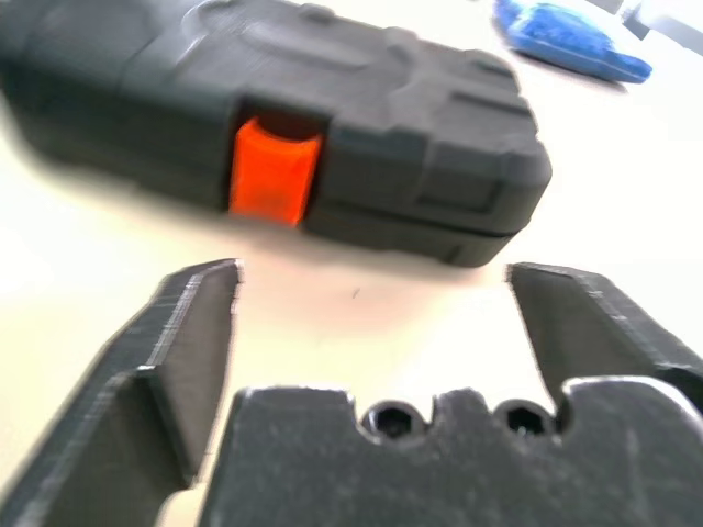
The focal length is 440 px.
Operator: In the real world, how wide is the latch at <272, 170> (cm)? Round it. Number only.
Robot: 3
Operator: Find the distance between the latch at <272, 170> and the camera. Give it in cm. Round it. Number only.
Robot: 16
